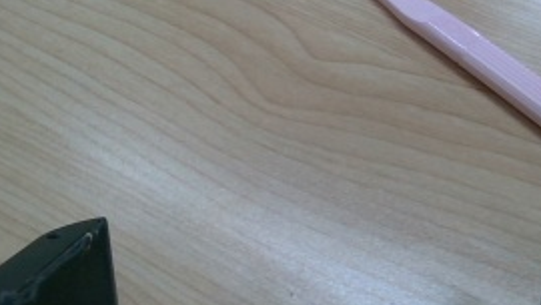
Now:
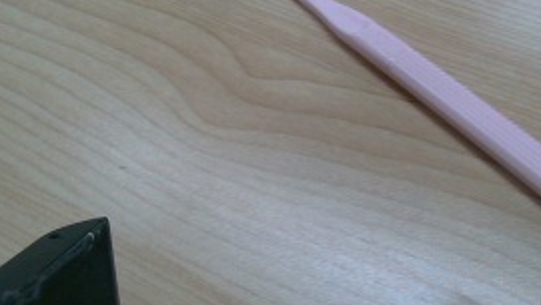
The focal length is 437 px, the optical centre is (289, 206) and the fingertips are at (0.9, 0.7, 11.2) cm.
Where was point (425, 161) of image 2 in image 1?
[500, 149]
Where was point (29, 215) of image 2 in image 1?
[80, 187]
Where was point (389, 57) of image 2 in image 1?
[462, 46]
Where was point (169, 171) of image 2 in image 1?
[230, 148]
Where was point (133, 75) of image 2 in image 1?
[191, 51]
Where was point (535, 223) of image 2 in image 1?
out of view
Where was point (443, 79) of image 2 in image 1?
[518, 69]
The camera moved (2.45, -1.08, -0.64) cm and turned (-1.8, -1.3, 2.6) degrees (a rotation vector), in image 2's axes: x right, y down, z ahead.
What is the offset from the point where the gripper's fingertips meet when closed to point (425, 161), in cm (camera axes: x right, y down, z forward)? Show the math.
Match in image 1: (500, 149)
Lens distortion: small
Without the rotation = (500, 149) rotated by (1.8, 1.3, -2.6) degrees = (510, 124)
Shift in x = 510 − 425 = 85 px
Pixels from centre = 510 − 289 = 221 px
Depth = (focal length × move right − pixels from centre × move ahead) / shift = (437 × 2.45 − 221 × (-0.64)) / 85 = (1070.65 − (-141.44)) / 85 = 1212.09 / 85 = 14.3 cm
Right of the camera = (x − centre x) × depth / focal length = (425 − 289) × 14.3 / 437 = 4.5 cm
Down from the camera = (y − centre y) × depth / focal length = (161 − 206) × 14.3 / 437 = -1.5 cm
From the fingertips = (right, down, depth) − fingertips = (4.5, -1.5, 14.3) − (0.9, 0.7, 11.2) = (3.6, -2.2, 3.1) cm
Between the fingers? no
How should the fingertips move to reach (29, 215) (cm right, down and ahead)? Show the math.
Match in image 1: (80, 187)
Lens distortion: small
Without the rotation = (80, 187) rotated by (1.8, 1.3, -2.6) degrees = (91, 183)
Shift in x = 91 − 29 = 62 px
Pixels from centre = 91 − 289 = -198 px
Depth = (focal length × move right − pixels from centre × move ahead) / shift = (437 × 2.45 − (-198) × (-0.64)) / 62 = (1070.65 − 126.72) / 62 = 943.93 / 62 = 15.2 cm
Right of the camera = (x − centre x) × depth / focal length = (29 − 289) × 15.2 / 437 = -9.0 cm
Down from the camera = (y − centre y) × depth / focal length = (215 − 206) × 15.2 / 437 = 0.3 cm
From the fingertips = (right, down, depth) − fingertips = (-9.0, 0.3, 15.2) − (0.9, 0.7, 11.2) = (-9.9, -0.4, 4.0) cm
Between the fingers? no
